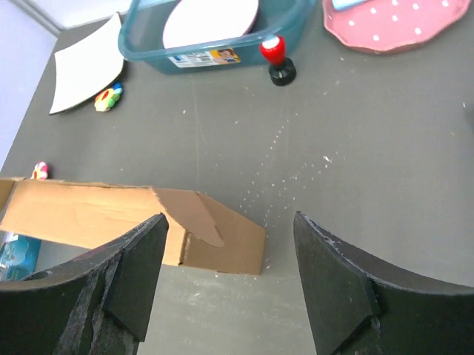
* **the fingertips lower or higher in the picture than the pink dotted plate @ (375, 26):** Lower
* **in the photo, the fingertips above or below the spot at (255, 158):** Below
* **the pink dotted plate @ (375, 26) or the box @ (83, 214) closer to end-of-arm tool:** The box
